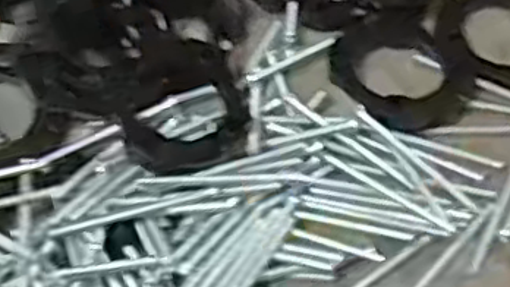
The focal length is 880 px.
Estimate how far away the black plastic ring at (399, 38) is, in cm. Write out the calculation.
Edges: (349, 28), (455, 119)
True size ≈ 5.9 cm
Apparent size = √((455 - 349)² + (119 - 28)²) = 140 px
Depth = focal length × true size / apparent size = 880 × 5.9 / 140 = 37.1 cm
